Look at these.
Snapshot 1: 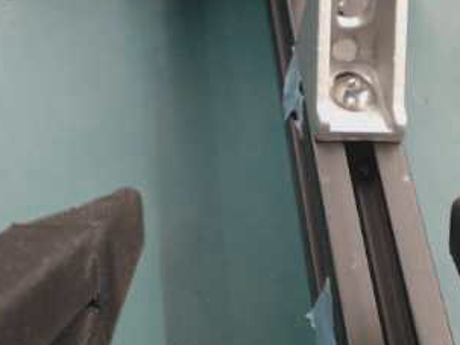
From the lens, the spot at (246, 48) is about 26.3 cm away.
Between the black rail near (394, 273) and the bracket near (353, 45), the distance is 5.3 cm.
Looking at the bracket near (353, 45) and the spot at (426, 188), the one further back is the spot at (426, 188).
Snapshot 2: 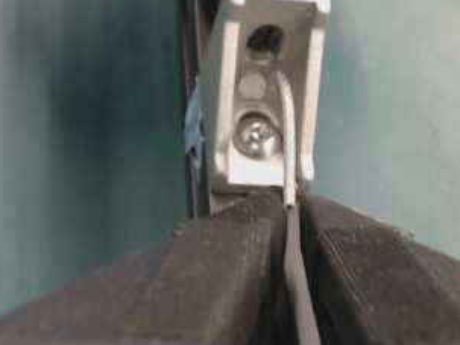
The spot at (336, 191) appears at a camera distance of 23.1 cm.
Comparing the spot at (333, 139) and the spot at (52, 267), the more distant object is the spot at (333, 139).
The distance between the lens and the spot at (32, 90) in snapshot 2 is 22.8 cm.
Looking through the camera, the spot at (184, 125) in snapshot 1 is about 24.2 cm away.
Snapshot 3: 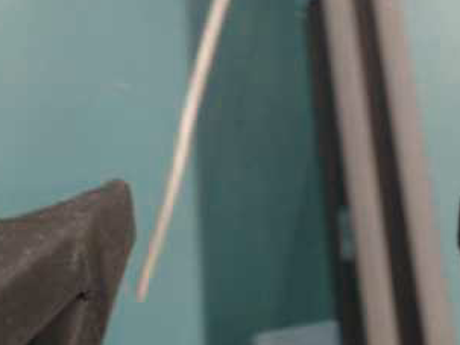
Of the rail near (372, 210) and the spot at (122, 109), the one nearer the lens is the rail near (372, 210).
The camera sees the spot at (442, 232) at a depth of 24.9 cm.
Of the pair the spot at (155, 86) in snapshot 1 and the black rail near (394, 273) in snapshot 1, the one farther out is the spot at (155, 86) in snapshot 1.
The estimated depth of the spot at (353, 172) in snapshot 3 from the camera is 21.0 cm.
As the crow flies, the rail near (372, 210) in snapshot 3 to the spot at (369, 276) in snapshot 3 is 1.5 cm.
